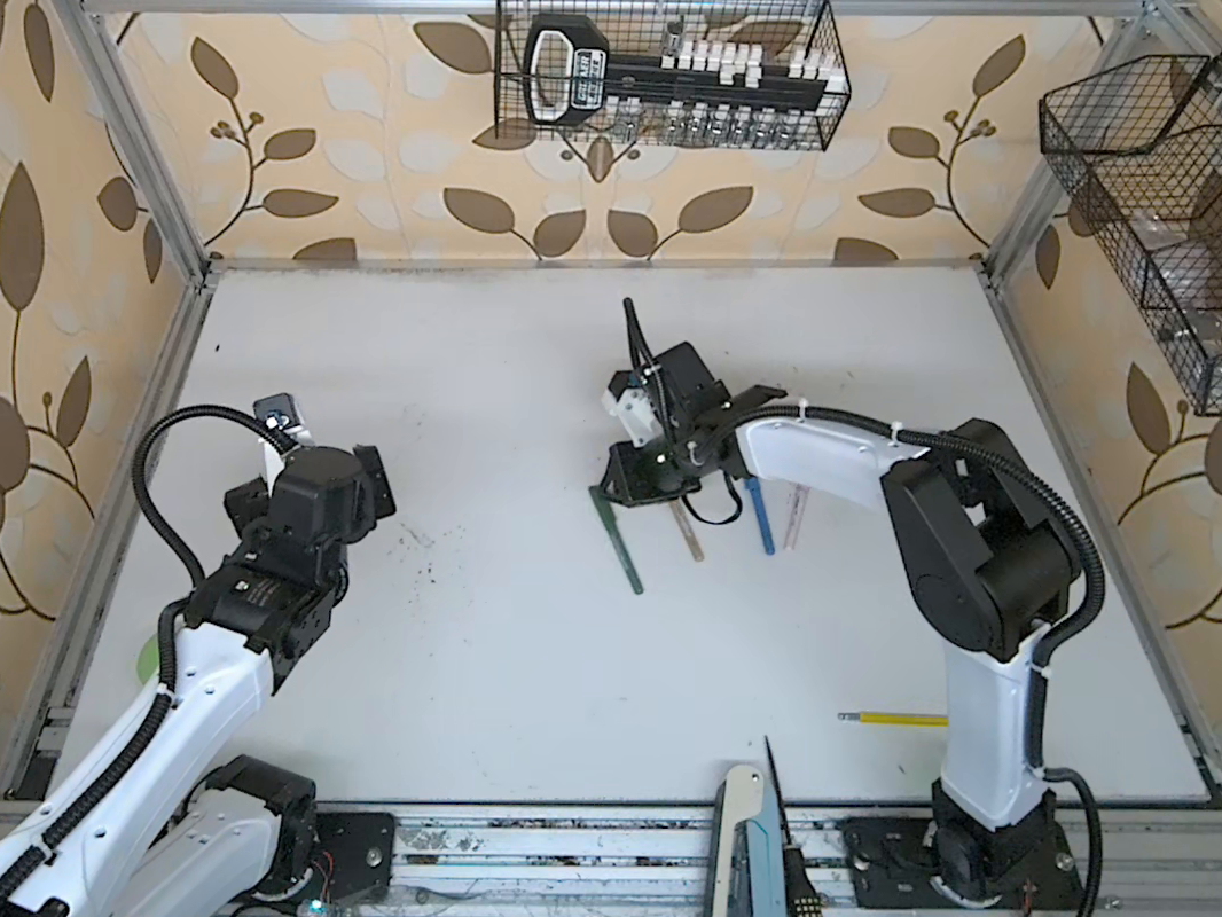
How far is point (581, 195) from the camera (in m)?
1.166
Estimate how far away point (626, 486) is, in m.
0.859
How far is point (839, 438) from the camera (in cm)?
63.0
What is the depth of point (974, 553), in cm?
53.1
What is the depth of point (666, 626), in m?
0.896
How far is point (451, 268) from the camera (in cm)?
122.2
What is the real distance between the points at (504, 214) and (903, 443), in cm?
73.1
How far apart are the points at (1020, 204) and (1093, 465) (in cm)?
36.4
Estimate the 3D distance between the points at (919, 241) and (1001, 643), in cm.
81.8
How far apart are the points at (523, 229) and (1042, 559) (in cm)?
82.7
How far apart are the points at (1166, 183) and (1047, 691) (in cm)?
60.3
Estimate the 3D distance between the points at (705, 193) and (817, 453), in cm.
60.7
